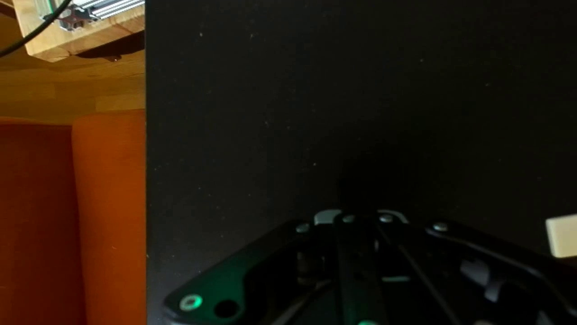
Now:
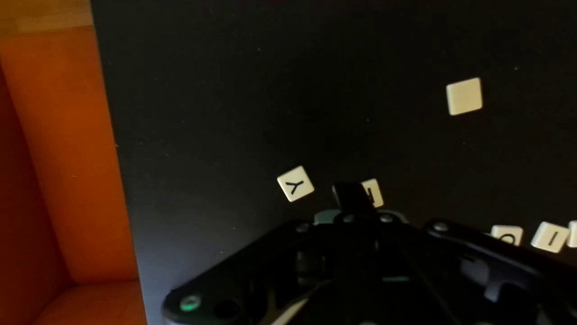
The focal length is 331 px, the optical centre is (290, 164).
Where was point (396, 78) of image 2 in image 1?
[479, 206]
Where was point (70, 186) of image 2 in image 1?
[108, 258]
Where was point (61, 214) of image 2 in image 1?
[95, 286]
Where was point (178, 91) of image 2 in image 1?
[220, 203]
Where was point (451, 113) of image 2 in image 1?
[556, 254]
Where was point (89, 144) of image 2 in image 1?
[133, 218]
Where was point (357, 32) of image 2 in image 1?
[430, 151]
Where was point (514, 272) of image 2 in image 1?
on the gripper
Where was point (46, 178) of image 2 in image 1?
[87, 248]
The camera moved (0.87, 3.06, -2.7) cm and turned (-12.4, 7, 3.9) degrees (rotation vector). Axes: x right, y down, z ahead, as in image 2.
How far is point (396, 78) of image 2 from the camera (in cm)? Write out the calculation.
In image 1: (479, 206)
Lens distortion: small
With the camera's turn undone = (479, 206) rotated by (12.4, -7, -3.9) degrees = (428, 123)
Shift in y = 123 − 78 = 45 px
Pixels from centre = 123 − 164 = -41 px
Depth = (focal length × move down − pixels from centre × move ahead) ÷ shift = (331 × 3.06 − (-41) × (-2.7)) ÷ 45 = (1012.86 − 110.7) ÷ 45 = 902.16 ÷ 45 = 20.0 cm
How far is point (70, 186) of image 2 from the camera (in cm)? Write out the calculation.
In image 1: (108, 258)
Lens distortion: small
With the camera's turn undone = (108, 258) rotated by (12.4, -7, -3.9) degrees = (65, 202)
Shift in y = 202 − 186 = 16 px
Pixels from centre = 202 − 164 = 38 px
Depth = (focal length × move down − pixels from centre × move ahead) ÷ shift = (331 × 3.06 − 38 × (-2.7)) ÷ 16 = (1012.86 − (-102.6)) ÷ 16 = 1115.46 ÷ 16 = 69.7 cm
